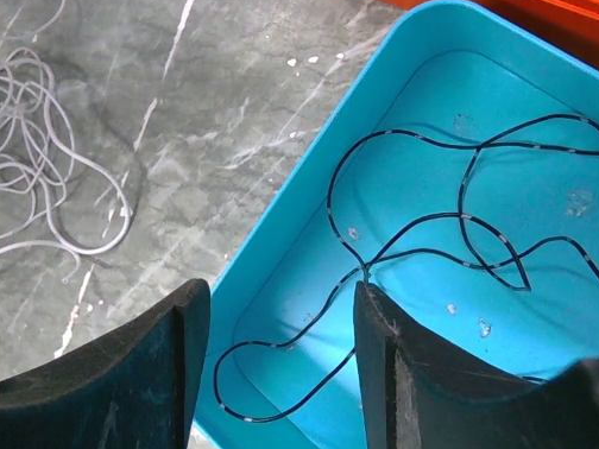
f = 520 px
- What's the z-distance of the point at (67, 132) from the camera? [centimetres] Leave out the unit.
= 30.2
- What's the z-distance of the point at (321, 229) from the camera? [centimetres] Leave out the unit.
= 24.1
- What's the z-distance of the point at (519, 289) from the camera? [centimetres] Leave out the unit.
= 20.8
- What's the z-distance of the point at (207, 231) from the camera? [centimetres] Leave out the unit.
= 26.6
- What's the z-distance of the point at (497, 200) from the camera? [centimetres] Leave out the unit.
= 21.3
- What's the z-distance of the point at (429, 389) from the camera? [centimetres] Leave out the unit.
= 6.8
